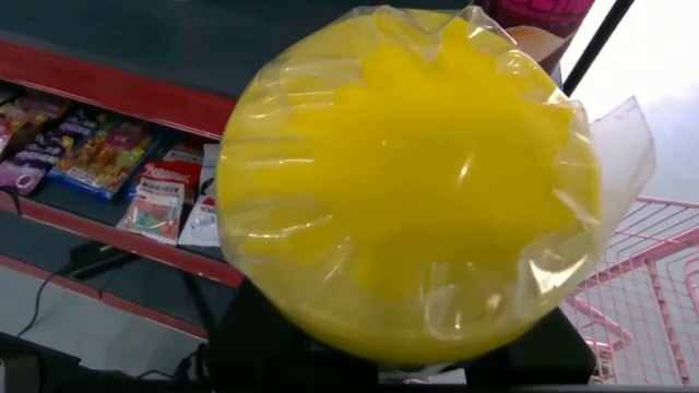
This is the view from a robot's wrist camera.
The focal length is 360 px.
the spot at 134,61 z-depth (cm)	33
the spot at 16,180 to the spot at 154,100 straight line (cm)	64
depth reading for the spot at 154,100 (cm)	33
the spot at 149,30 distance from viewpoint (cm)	37
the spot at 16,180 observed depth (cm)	73
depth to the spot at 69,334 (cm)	104
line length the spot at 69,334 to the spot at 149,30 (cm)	107
